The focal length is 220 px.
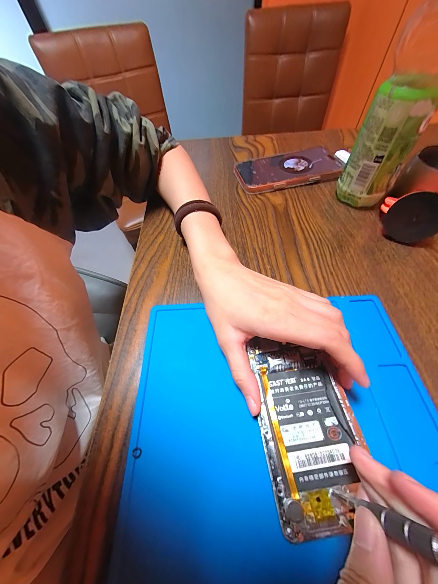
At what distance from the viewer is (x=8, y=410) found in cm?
22.9

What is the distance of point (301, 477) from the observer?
143 mm

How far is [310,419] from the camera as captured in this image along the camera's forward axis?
16.1cm

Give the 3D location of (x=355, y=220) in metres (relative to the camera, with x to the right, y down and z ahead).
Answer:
(0.181, -0.095, 0.287)

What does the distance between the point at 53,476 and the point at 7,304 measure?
24.7 cm

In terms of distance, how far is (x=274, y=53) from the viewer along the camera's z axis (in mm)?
889

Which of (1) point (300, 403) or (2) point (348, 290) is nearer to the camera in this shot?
(1) point (300, 403)

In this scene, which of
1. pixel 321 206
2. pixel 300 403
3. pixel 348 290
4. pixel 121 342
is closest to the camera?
pixel 300 403

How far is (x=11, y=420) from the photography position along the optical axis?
22.9 cm

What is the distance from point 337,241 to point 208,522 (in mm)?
289

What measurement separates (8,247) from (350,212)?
0.385 meters

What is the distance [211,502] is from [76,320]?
232 mm

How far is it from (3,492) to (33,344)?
0.434ft

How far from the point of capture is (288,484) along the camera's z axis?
14.0cm

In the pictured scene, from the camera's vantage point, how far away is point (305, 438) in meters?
0.154

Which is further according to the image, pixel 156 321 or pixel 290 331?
pixel 156 321

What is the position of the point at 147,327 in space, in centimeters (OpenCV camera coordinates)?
(-7.1, 3.5, 21.5)

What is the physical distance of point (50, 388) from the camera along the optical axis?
0.279 m

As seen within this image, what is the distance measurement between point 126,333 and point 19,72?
24.0cm

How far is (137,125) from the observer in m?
0.251

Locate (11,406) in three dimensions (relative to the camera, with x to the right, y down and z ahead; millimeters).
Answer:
(-221, 122, 231)

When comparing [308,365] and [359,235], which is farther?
[359,235]

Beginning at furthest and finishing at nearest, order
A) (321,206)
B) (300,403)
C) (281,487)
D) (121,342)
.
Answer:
(321,206) > (121,342) > (300,403) > (281,487)
